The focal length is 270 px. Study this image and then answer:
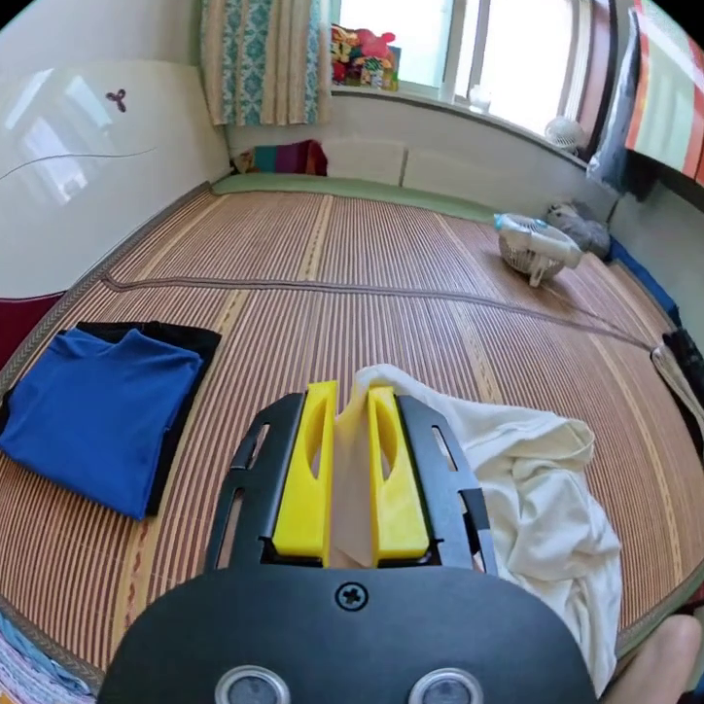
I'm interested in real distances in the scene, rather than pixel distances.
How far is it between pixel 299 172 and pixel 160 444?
1.718 meters

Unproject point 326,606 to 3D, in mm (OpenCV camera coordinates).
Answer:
(-5, 50, 39)

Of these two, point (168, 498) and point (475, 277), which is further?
point (475, 277)

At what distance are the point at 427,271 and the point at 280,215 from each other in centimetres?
62.3

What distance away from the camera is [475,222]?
1.307 metres

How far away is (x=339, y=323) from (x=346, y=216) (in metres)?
0.672

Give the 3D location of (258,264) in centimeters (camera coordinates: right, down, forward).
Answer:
(-26.0, -25.1, 72.6)

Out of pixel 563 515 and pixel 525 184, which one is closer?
pixel 563 515

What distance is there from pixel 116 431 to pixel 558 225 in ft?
7.377

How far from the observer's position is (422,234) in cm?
100.3

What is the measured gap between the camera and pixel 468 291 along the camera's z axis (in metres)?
0.734

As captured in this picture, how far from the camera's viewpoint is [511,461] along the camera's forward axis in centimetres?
36.3

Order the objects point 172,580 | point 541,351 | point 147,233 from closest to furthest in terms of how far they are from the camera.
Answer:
point 172,580 → point 541,351 → point 147,233

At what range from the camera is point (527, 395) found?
0.487m

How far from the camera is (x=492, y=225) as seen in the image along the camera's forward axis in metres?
1.325

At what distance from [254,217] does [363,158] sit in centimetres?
92.1

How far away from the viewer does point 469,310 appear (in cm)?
66.4

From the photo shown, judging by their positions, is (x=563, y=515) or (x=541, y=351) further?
(x=541, y=351)

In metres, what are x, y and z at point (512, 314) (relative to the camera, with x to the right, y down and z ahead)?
(0.446, -0.113, 0.688)

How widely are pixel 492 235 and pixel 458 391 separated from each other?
3.581ft

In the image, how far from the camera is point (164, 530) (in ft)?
0.861

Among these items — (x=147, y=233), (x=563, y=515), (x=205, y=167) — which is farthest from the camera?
(x=205, y=167)

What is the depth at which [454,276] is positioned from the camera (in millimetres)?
787
